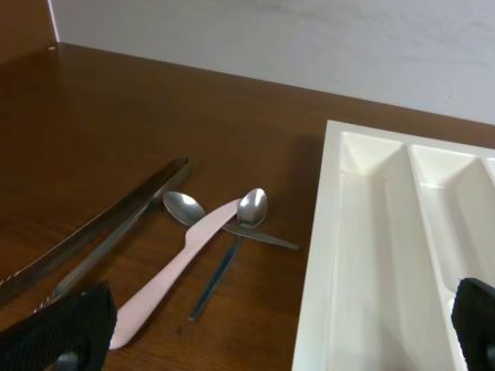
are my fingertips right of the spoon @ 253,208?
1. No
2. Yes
2.
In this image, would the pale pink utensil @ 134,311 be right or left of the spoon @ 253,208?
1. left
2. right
1.
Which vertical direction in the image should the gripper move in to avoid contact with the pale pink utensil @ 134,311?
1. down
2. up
2.
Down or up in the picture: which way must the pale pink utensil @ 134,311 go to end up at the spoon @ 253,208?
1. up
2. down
1.
